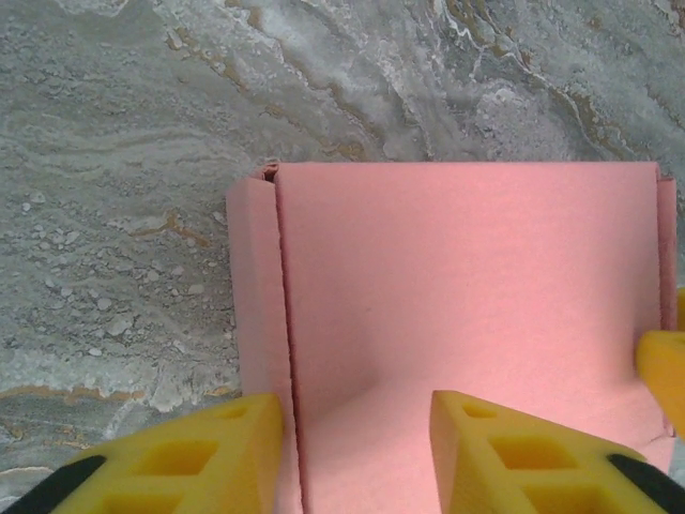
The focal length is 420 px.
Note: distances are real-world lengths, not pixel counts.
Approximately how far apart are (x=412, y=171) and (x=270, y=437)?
69mm

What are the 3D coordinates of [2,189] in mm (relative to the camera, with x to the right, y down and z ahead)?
(-88, -17, 106)

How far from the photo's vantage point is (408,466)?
0.107 meters

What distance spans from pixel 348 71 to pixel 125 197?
0.082 m

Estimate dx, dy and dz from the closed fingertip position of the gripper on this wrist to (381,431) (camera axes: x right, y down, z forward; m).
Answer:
(0.007, 0.007, 0.010)

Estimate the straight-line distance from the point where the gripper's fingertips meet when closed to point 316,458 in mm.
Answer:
14

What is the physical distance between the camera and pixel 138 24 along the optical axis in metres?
0.116

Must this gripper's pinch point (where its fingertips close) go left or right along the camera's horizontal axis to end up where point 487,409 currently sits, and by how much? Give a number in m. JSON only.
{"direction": "right", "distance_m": 0.025}

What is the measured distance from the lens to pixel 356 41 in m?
0.144

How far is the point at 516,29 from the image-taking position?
0.172 m

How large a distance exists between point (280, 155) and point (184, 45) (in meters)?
0.041

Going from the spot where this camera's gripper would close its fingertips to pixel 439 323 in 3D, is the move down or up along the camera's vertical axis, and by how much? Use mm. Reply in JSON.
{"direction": "up", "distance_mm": 18}

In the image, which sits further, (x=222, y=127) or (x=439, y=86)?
(x=439, y=86)

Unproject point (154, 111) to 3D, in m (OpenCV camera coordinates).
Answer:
(-0.055, -0.042, 0.119)

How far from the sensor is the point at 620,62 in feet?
0.654

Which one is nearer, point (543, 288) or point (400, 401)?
point (400, 401)

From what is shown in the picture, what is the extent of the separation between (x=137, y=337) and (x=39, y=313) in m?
0.025

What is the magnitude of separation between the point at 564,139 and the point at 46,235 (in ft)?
0.650

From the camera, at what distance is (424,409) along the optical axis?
0.355 feet

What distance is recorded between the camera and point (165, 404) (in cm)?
12.4

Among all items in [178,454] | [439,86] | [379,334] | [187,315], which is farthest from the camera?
[439,86]

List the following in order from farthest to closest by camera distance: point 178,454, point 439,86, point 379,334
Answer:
point 439,86 > point 379,334 > point 178,454

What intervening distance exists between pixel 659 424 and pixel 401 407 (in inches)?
4.69

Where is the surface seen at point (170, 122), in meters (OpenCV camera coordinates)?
(-0.051, -0.039, 0.121)

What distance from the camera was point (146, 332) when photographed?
4.75 inches

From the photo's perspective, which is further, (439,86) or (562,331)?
(439,86)

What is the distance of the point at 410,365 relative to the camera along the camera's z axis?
0.106 meters
